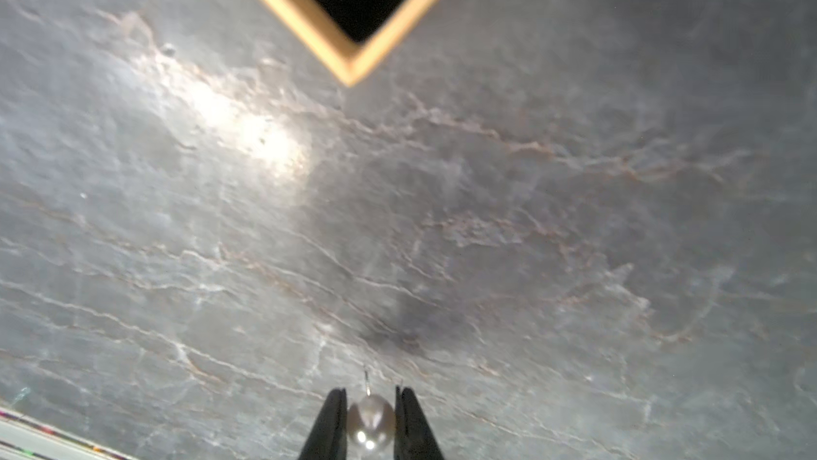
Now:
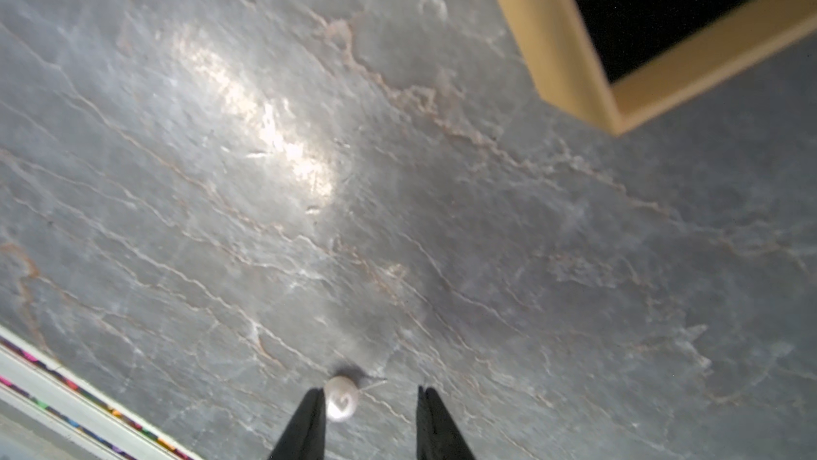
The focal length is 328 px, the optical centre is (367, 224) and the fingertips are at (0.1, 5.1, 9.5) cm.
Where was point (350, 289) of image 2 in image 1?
[255, 295]
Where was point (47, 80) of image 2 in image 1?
out of view
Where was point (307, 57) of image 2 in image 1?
[114, 61]
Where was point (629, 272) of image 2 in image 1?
[531, 223]
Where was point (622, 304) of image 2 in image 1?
[536, 258]
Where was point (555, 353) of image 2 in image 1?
[482, 320]
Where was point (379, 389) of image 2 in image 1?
[322, 387]
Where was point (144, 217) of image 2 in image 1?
[31, 261]
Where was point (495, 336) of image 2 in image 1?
[415, 314]
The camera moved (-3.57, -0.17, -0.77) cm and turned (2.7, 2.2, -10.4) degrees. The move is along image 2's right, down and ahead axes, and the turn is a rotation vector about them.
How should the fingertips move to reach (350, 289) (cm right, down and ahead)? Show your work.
In image 1: (255, 295)
Lens distortion: small
With the camera's turn undone = (255, 295) rotated by (-2.7, -2.2, 10.4) degrees = (227, 289)
Parallax in x = 227 - 350 = -123 px
Pixels from centre = 227 - 367 = -140 px
Depth = (focal length * move right - pixels from centre * move ahead) / parallax = (328 * (-3.57) - (-140) * (-0.77)) / (-123) = (-1170.96 - 107.8) / (-123) = -1278.76 / (-123) = 10.4 cm
Right of the camera: about -0.5 cm
Down from the camera: about 1.9 cm
Offset = (right, down, depth) - fingertips = (-0.5, 1.9, 10.4) - (0.1, 5.1, 9.5) = (-0.6, -3.2, 0.9) cm
Between the fingers? no
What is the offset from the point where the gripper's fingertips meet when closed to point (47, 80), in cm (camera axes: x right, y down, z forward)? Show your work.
In image 1: out of view, so can't triangulate
Depth by eye: about 8.6 cm
Right of the camera: about -8.4 cm
Down from the camera: about -3.5 cm
Offset = (right, down, depth) - fingertips = (-8.4, -3.5, 8.6) - (0.1, 5.1, 9.5) = (-8.5, -8.6, -0.9) cm
Between the fingers? no
